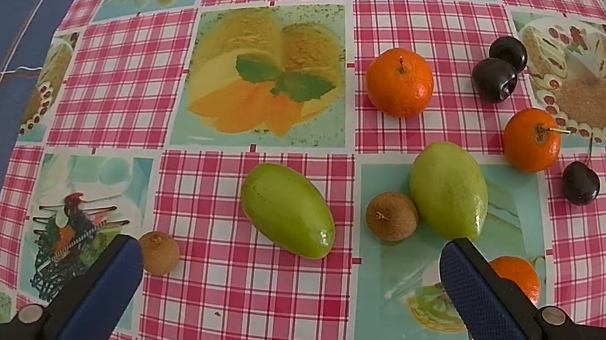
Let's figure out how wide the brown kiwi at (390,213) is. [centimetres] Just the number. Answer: 2.6
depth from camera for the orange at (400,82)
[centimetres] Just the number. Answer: 18.3
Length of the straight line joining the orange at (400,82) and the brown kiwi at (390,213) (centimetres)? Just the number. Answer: 6.9
